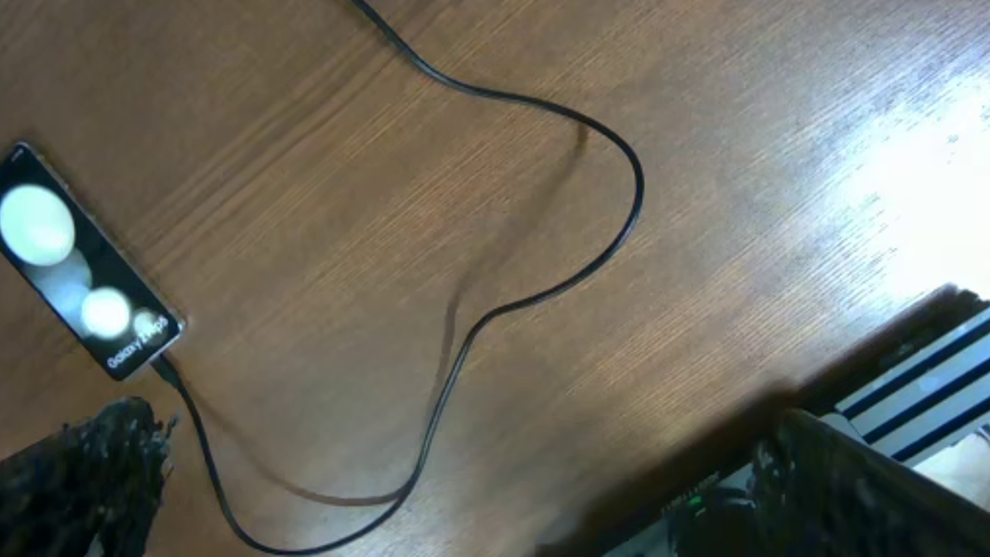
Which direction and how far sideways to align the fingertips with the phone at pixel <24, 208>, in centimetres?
30.1 to the left
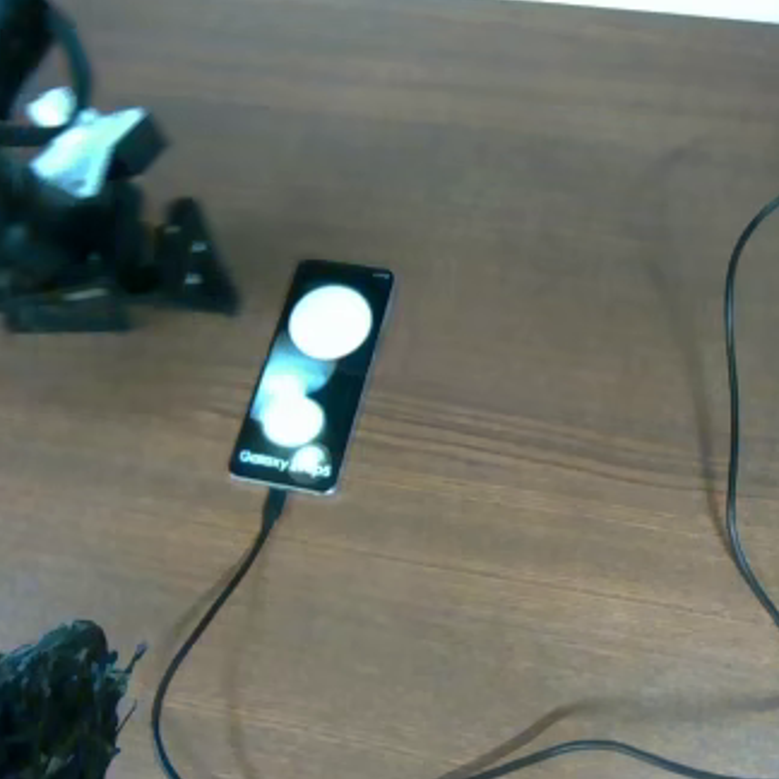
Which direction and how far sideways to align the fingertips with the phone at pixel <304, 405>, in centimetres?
12.6 to the left
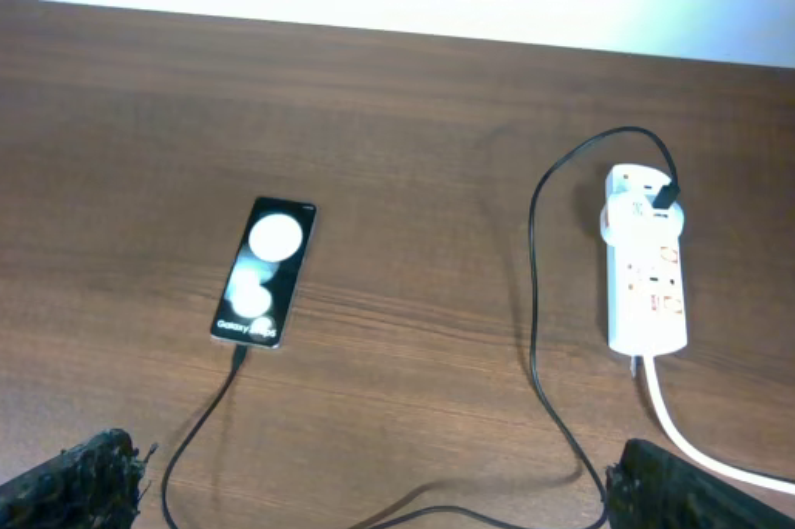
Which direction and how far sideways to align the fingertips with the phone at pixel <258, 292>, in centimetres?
12.6 to the left
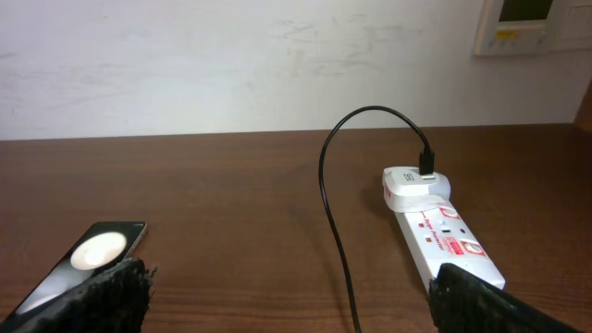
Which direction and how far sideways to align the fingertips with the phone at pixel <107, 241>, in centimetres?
21.8 to the left
